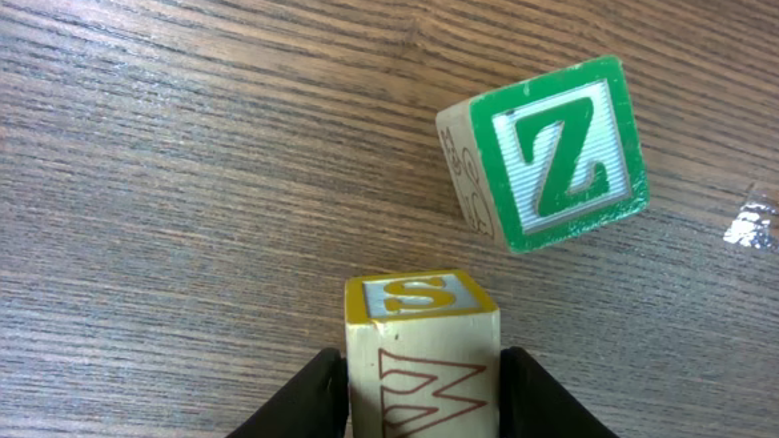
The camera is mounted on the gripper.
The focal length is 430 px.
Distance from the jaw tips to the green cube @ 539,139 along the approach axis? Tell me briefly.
0.6cm in the pointing direction.
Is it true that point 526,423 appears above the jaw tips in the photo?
No.
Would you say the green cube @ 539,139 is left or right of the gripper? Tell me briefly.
Confirmed: right.
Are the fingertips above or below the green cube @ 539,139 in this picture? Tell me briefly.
In the picture, the fingertips are below the green cube @ 539,139.
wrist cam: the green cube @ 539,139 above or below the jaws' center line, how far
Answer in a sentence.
Nudge it 5.1cm up.
